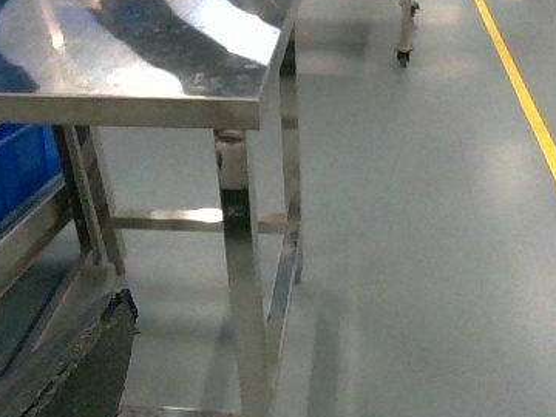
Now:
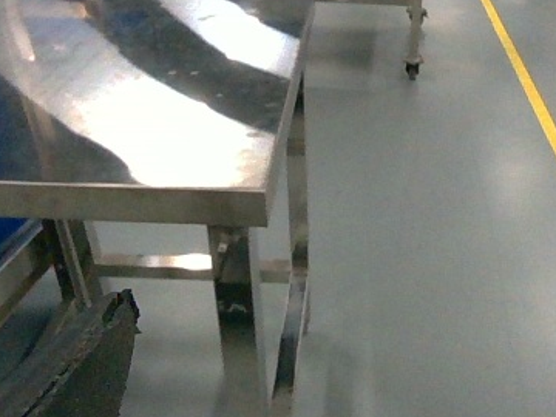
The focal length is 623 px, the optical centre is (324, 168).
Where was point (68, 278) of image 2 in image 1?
[86, 231]
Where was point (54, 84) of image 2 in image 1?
[88, 35]
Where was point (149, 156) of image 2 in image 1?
[167, 81]
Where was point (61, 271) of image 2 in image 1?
[80, 225]
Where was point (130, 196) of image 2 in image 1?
[154, 107]
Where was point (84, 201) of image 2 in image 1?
[118, 111]
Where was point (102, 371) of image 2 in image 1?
on the gripper
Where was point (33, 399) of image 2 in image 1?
on the gripper
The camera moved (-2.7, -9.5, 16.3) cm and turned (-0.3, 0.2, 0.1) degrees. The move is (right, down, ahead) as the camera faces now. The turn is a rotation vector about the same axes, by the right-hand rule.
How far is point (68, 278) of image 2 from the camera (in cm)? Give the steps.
In image 1: (86, 231)
Lens distortion: small
With the camera's turn undone = (86, 231) rotated by (0.3, -0.2, -0.1) degrees = (84, 228)
Parallax in y = 228 - 278 = -50 px
Pixels from centre = 228 - 168 = 60 px
Depth = (focal length · move down - pixels from centre · move ahead) / parallax = (623 · (-9.5) - 60 · 16.3) / (-50) = (-5918.5 - 978) / (-50) = -6896.5 / (-50) = 137.9 cm
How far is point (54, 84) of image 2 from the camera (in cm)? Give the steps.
In image 1: (88, 35)
Lens distortion: small
With the camera's turn undone = (88, 35) rotated by (0.3, -0.2, -0.1) degrees = (85, 32)
Parallax in y = 32 - 84 = -52 px
Pixels from centre = 32 - 168 = -136 px
Depth = (focal length · move down - pixels from centre · move ahead) / parallax = (623 · (-9.5) - (-136) · 16.3) / (-52) = (-5918.5 - (-2216.8)) / (-52) = -3701.7 / (-52) = 71.2 cm
